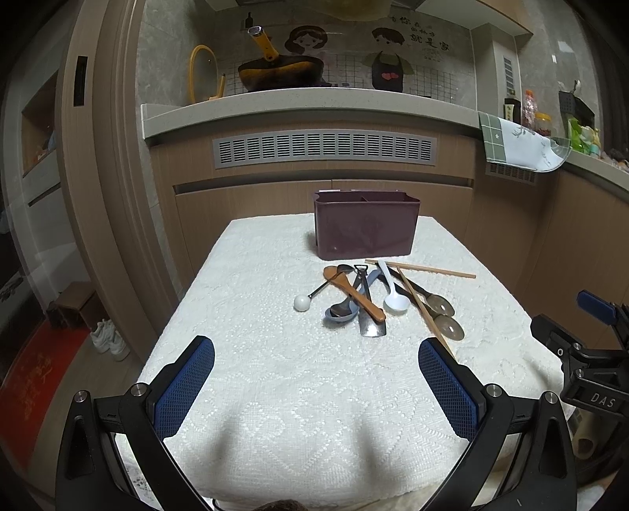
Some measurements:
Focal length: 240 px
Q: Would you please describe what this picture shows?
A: A kitchen scene shows a table with a white textured cover holding a purple container and a pile of spoons and other utensils, with black gripper fingers with blue pads in the foreground and a counter behind.
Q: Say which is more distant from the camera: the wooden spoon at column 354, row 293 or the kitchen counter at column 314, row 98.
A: That's the kitchen counter.
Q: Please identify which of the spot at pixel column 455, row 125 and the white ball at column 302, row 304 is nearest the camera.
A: The closer one is the white ball at column 302, row 304.
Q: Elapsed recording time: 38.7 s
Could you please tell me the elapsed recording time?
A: 38.7 s
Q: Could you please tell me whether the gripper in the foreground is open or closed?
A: It is open.
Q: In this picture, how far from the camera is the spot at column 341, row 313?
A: Looks like 288 mm.
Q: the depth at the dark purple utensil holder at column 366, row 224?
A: I'd say 397 mm.
